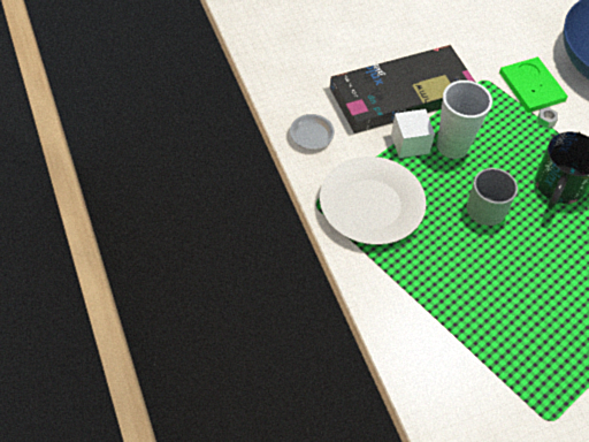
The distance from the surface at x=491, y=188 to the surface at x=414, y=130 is 13 cm.
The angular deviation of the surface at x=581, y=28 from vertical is 44 deg.
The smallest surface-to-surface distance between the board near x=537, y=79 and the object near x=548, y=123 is 1 cm.
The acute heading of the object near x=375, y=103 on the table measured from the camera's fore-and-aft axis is 66 deg.
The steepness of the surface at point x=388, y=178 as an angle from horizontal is 25 deg.
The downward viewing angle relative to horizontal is 57 deg.
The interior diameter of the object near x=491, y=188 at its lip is 5 cm.
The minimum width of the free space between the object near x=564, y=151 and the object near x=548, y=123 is 6 cm.
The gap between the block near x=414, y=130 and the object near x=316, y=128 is 8 cm.
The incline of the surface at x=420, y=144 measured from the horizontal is 90 deg.
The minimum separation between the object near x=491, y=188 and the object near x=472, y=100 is 6 cm.
